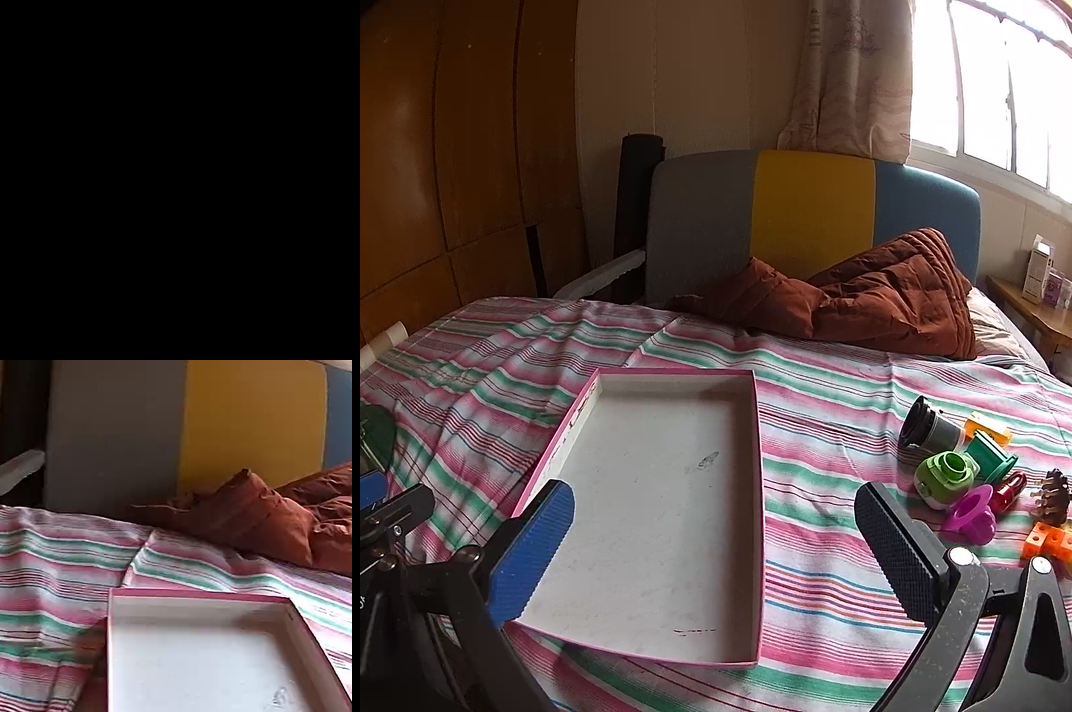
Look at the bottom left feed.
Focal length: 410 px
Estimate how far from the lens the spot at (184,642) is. Estimated at 36.1 cm.
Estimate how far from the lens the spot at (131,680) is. Estimated at 30.4 cm.
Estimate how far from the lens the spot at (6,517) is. Estimated at 58.7 cm.
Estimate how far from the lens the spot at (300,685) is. Estimated at 32.8 cm.
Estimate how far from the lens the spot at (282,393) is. Estimated at 103.8 cm.
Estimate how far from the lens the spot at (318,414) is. Estimated at 103.6 cm.
